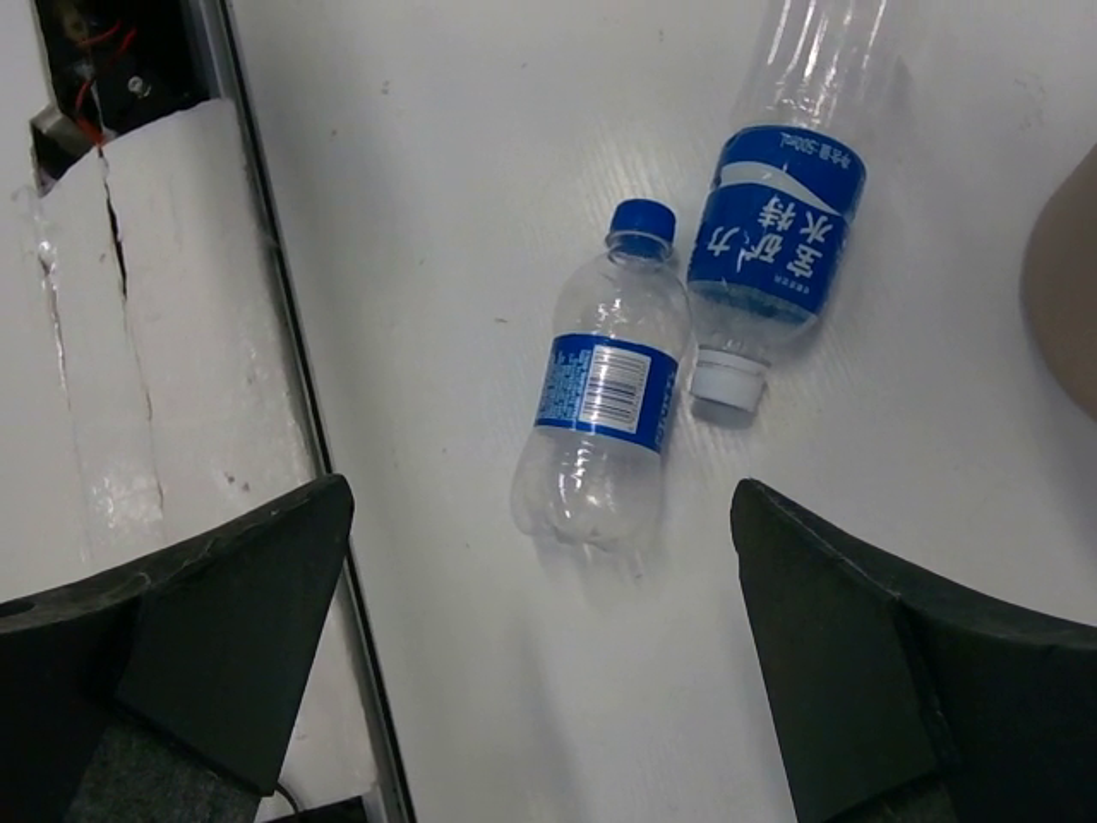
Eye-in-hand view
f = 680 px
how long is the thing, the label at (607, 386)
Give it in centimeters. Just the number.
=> 5.5
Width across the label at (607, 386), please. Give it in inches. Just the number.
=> 1.5
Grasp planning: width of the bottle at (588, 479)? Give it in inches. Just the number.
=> 2.1
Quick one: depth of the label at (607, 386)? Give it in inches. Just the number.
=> 10.8
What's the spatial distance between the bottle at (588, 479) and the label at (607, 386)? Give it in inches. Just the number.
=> 1.5
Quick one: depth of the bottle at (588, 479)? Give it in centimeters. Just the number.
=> 27.0
